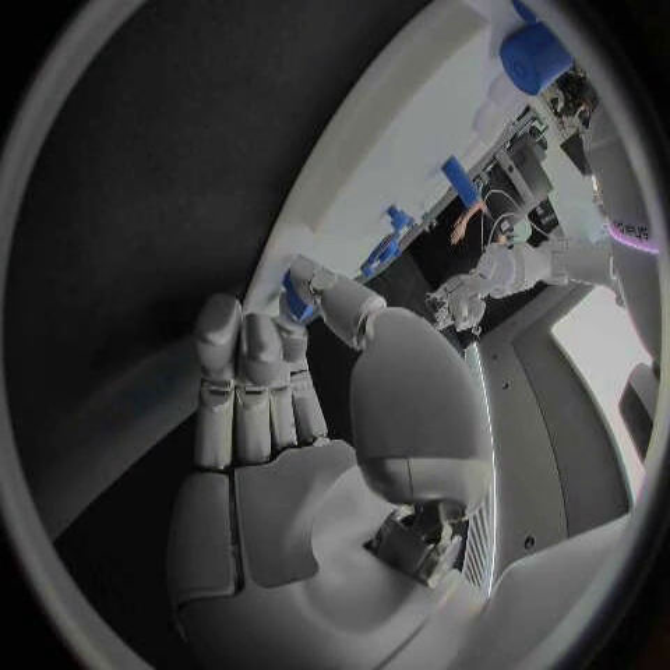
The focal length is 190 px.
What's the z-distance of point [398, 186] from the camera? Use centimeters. 10 cm
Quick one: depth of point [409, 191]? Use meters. 0.12 m
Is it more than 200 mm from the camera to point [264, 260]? no
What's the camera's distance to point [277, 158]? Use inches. 2 in
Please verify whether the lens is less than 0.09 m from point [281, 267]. no
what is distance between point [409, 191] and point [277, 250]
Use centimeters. 11 cm
